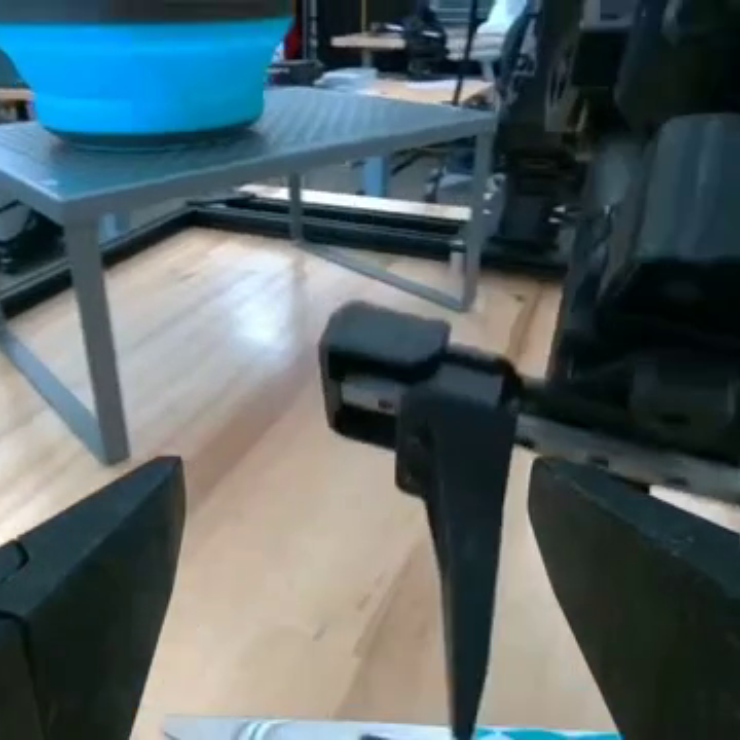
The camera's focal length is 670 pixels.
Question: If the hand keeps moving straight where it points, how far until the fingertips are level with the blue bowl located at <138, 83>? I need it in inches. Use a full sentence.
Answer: Measured along the approach axis, the fingertips are short of the blue bowl located at <138, 83> by 11.2 in.

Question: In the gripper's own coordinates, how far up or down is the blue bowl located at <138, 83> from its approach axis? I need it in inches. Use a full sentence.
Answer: The gripper's vertical error to the blue bowl located at <138, 83>, expressed in its own frame, is 3.2 in up.

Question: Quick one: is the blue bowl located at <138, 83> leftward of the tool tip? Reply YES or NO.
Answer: YES.

